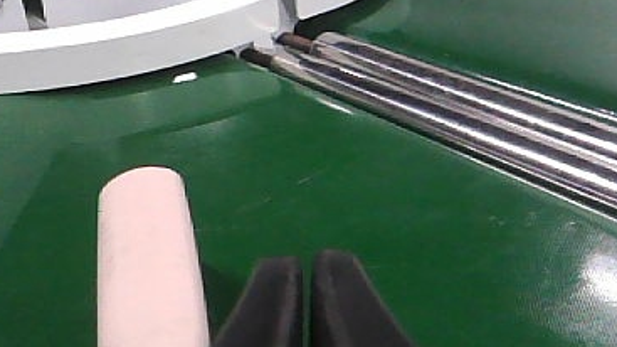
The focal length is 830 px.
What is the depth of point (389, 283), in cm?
38.2
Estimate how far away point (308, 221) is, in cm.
43.2
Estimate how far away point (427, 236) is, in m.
0.413
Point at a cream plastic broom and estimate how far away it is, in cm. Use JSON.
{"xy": [152, 270], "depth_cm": 30.6}
